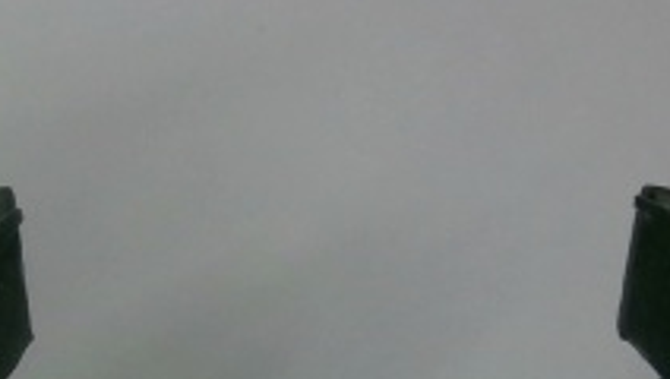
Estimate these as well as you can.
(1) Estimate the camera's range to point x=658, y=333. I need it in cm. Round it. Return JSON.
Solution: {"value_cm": 9}
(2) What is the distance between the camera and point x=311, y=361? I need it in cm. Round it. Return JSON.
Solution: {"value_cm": 17}
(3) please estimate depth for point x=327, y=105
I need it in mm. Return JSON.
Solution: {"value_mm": 218}
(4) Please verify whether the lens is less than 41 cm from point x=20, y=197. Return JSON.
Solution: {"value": true}
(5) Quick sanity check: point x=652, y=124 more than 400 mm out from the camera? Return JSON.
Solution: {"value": false}
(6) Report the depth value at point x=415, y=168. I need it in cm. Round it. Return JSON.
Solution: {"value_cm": 21}
